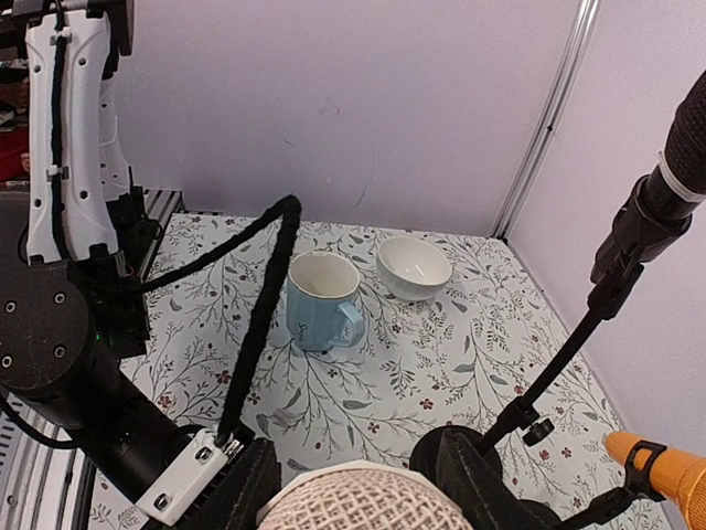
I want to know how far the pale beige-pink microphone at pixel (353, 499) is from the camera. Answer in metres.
0.066 m.
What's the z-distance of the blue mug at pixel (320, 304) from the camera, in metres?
0.393 m.
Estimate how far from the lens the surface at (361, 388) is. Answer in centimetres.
41.5 cm.
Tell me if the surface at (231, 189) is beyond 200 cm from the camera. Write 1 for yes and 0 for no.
0
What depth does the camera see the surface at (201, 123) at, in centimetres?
63.4 cm.
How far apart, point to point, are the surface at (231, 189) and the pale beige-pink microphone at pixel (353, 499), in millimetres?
742 mm.
